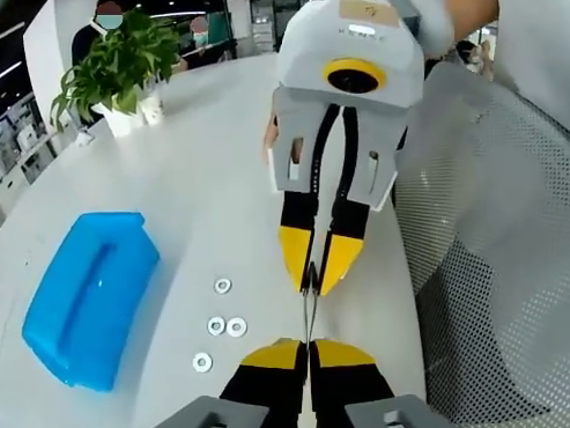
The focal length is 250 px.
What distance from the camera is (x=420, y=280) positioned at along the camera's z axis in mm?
190

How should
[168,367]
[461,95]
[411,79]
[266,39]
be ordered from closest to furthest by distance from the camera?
[411,79] → [168,367] → [461,95] → [266,39]

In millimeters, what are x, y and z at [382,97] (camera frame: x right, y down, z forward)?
(48, -60, 107)

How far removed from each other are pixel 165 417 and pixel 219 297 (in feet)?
0.368

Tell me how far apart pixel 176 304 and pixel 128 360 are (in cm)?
7.1

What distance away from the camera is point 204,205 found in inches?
10.97

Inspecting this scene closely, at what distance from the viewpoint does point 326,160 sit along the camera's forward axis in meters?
0.318

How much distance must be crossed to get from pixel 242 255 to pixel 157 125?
1.709ft

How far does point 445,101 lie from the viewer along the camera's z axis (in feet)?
0.674

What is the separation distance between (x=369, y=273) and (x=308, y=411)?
12.0cm

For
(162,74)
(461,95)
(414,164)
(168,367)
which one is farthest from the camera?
(162,74)

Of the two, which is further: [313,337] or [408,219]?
[408,219]

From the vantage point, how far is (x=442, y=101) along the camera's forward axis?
21.0 cm

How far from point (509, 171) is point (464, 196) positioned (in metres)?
0.055

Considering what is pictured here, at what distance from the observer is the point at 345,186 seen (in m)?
0.149

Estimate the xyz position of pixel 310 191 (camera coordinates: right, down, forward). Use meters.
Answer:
(0.016, -0.014, 0.149)

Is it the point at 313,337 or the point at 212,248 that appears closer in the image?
the point at 313,337

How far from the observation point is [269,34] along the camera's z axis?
15.138 ft

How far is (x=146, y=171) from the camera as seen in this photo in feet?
1.203

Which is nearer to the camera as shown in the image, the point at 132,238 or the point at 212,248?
the point at 132,238

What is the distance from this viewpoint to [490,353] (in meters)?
0.103

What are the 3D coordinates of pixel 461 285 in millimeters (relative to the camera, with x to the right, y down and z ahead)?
(150, 59, 161)

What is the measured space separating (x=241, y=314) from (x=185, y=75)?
154.4cm
